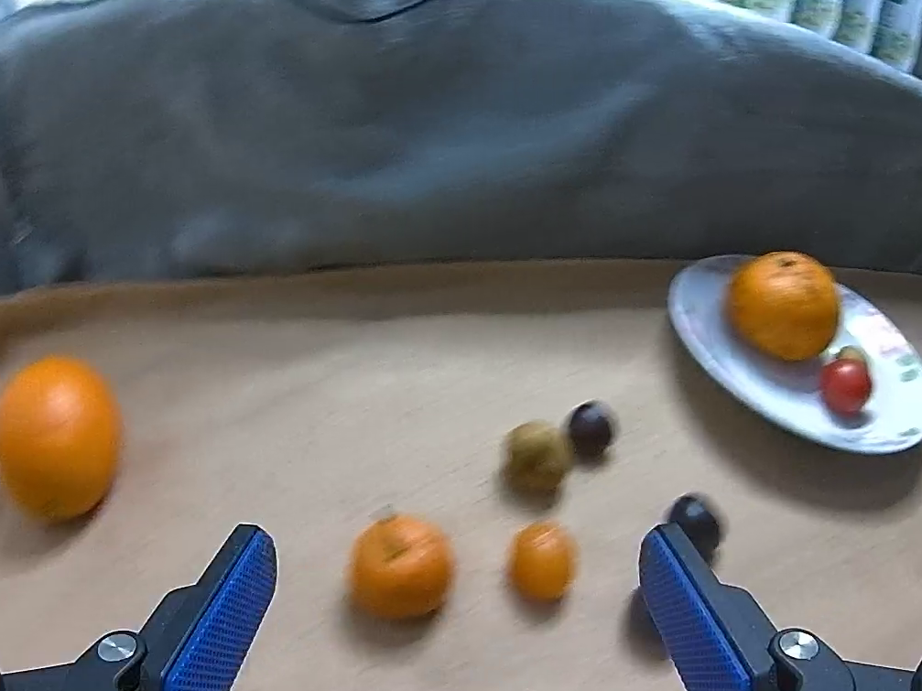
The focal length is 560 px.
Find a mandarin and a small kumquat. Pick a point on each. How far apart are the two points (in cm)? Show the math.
Mandarin: pixel (400, 565), depth ~ 17.9 cm
Small kumquat: pixel (541, 559), depth ~ 19.2 cm
Gap across the image ~ 4.9 cm
Depth gap = 19.2 - 17.9 = 1.3 cm
Straight-line distance = sqrt(gap across the image**2 + depth gap**2) = sqrt(4.9**2 + 1.3**2) = 5.1 cm
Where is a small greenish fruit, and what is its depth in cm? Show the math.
Position in the image: (537, 458)
Opposite edges: (536, 492), (540, 422)
Size in pixels = sqrt((540 - 536)**2 + (492 - 422)**2) = 70 px
Actual size ~ 2.9 cm
Distance = focal length * actual size / size in pixels = 560 * 2.9 / 70 = 23.2 cm
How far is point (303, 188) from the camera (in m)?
0.275
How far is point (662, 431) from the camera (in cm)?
26.2
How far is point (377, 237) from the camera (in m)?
0.298
